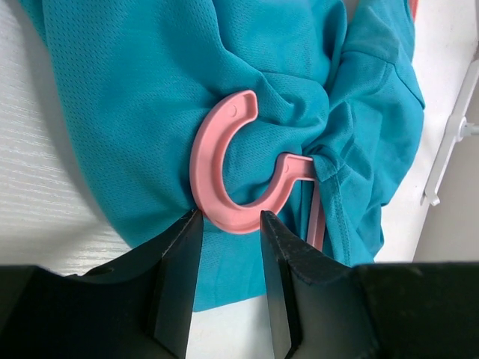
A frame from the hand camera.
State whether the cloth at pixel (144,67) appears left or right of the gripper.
left
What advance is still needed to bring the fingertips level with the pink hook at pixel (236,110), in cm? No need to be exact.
3
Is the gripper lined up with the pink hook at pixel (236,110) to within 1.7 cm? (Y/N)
N
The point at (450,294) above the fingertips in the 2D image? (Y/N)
N
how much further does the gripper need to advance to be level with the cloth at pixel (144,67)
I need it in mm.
24
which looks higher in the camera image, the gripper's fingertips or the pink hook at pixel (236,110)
the pink hook at pixel (236,110)
